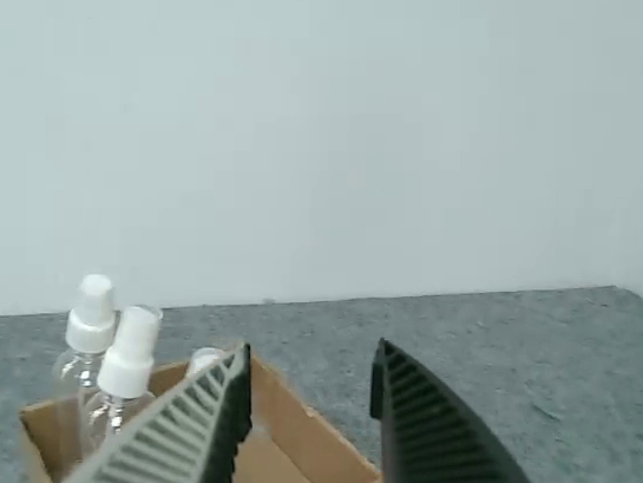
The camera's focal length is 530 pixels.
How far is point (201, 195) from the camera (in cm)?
51.1
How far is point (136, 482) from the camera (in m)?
0.085
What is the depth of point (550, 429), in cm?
46.2
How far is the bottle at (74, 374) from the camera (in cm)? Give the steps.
Real size ≈ 2.4 cm
Endpoints: (54, 369), (96, 381)
Size in the image = √((96 - 54)² + (381 - 369)²) = 44 px
Depth = focal length · real size / size in the image = 530 · 2.4 / 44 = 28.9 cm
